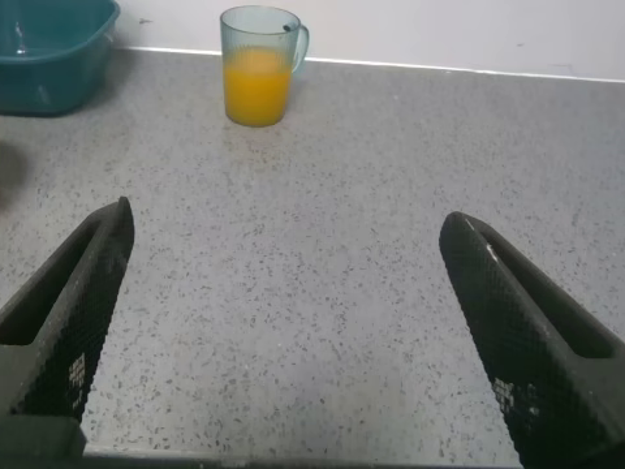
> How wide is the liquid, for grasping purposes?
71 mm
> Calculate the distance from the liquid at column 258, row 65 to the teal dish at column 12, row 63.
241 mm
